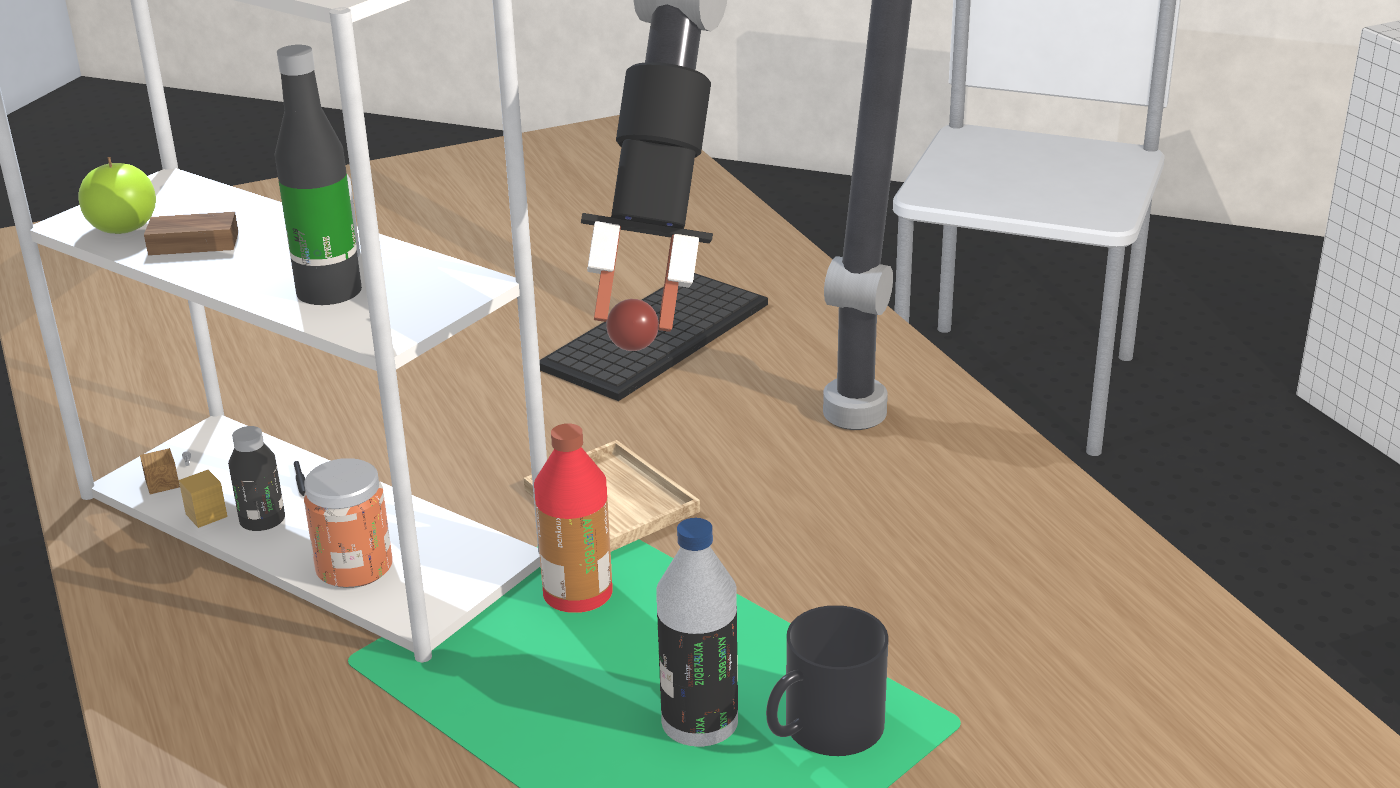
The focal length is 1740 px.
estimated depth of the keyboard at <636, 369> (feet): 6.9
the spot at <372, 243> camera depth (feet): 4.7
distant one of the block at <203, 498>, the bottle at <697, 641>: block
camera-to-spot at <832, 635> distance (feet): 5.1
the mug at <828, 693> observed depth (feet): 4.9
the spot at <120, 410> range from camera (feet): 6.8
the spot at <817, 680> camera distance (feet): 4.9
